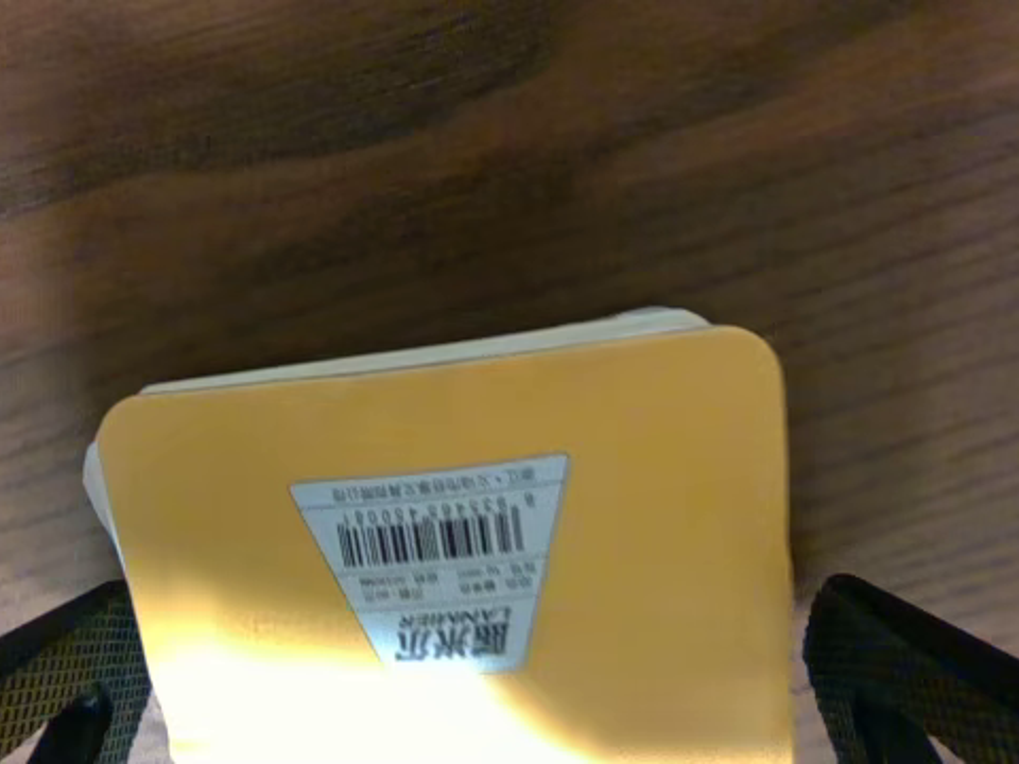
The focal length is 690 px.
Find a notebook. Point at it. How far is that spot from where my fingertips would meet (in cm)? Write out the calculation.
Where the fingertips would meet: pixel (474, 632), depth: about 9.5 cm
Notebook: pixel (451, 533), depth: about 7.9 cm
Ahead = object depth - fingertip depth = 7.9 - 9.5 = -1.6 cm
Right of the fingertips: about -0.3 cm
Down from the fingertips: about -1.7 cm
Total distance = sqrt(ahead^2 + right^2 + down^2) = sqrt((-1.6)^2 + (-0.3)^2 + (-1.7)^2) = 2.4 cm
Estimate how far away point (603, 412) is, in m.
0.076
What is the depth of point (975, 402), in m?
0.097
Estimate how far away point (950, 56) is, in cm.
8.5
